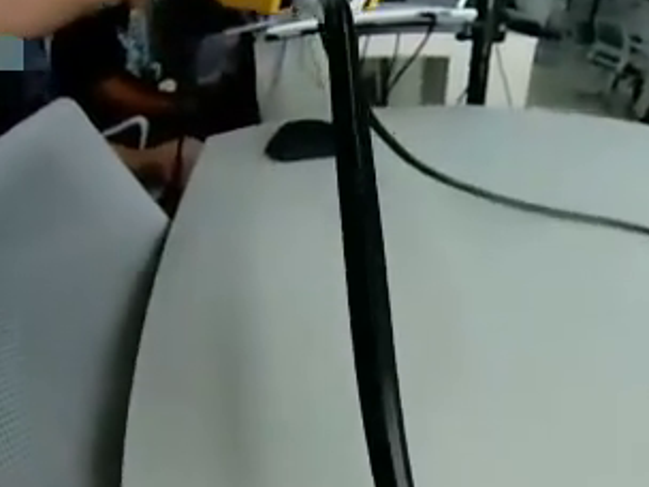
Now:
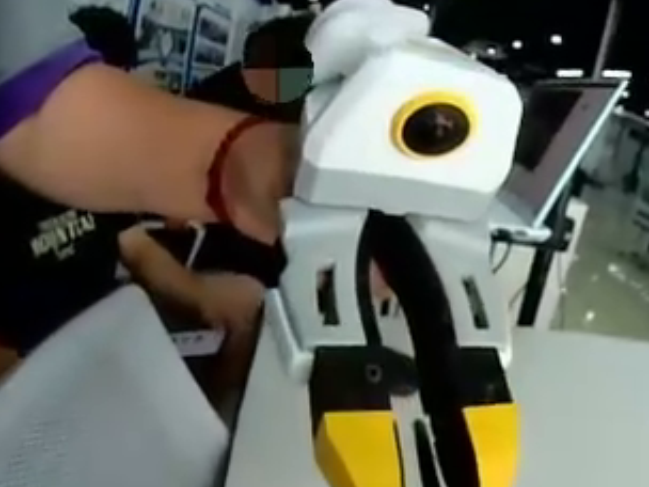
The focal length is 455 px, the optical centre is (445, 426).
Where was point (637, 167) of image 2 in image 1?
[593, 16]
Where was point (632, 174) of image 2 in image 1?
[589, 22]
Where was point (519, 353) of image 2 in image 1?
[463, 123]
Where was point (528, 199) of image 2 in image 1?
out of view
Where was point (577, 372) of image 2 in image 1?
[526, 133]
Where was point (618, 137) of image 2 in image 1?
out of view
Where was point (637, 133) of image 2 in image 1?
out of view
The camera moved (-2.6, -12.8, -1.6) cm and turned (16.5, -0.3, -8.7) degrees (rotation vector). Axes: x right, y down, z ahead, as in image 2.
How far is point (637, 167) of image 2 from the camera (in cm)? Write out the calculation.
Same point in image 1: (593, 16)
Lens distortion: too large to triangulate
Estimated depth ≈ 436.3 cm
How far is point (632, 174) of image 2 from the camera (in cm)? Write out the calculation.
Same point in image 1: (589, 22)
Lens distortion: too large to triangulate
Estimated depth ≈ 441.5 cm
